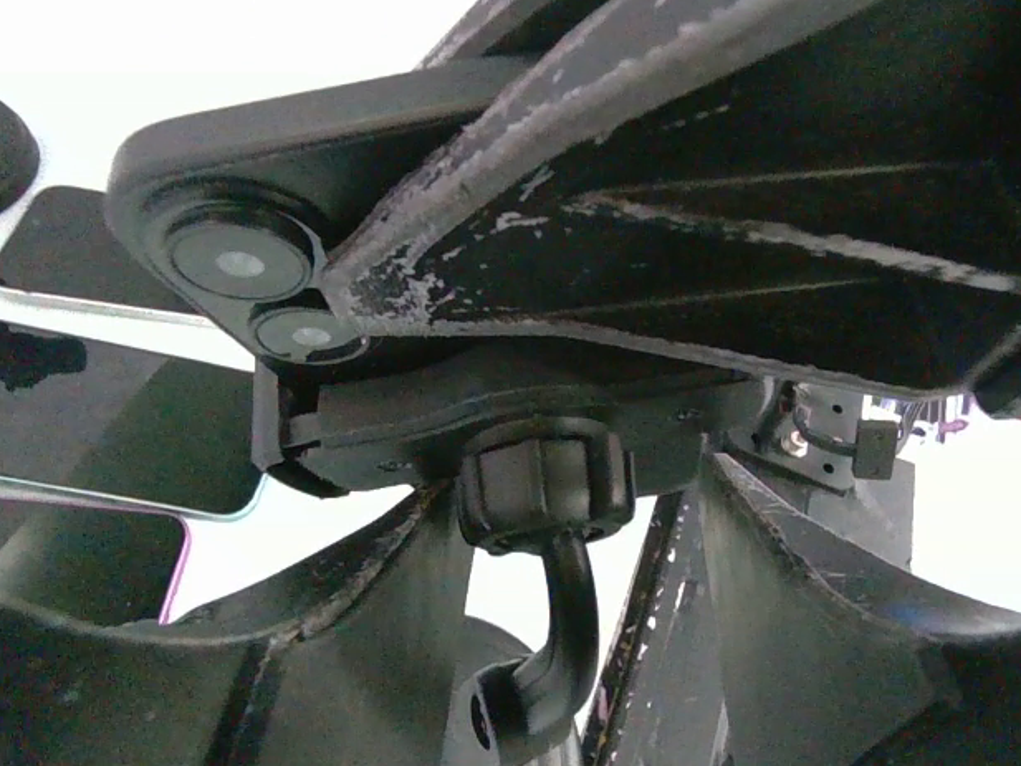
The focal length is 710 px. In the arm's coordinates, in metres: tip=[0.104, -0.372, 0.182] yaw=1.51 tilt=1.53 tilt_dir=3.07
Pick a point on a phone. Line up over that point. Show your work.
Phone: pixel (37, 411)
Where the gripper would land: (494, 674)
Offset right in the picture ≈ -0.199 m
Offset up in the picture ≈ 0.093 m
Picture right, in the arm's axes = (cos(yaw), sin(yaw)) = (cos(1.51), sin(1.51)) = (0.061, 0.998)
Picture up, in the arm's axes = (-sin(yaw), cos(yaw)) = (-0.998, 0.061)
Move = offset right × picture right + offset up × picture up = -0.199 × (0.061, 0.998) + 0.093 × (-0.998, 0.061) = (-0.105, -0.193) m
Target = tip + move = (0.104, -0.372) + (-0.105, -0.193) = (-0.001, -0.565) m
Distance to move = √((-0.105)² + (-0.193)²) = 0.220 m
Lined up already (within 0.02 m)? 0.220 ≥ 0.02, so no
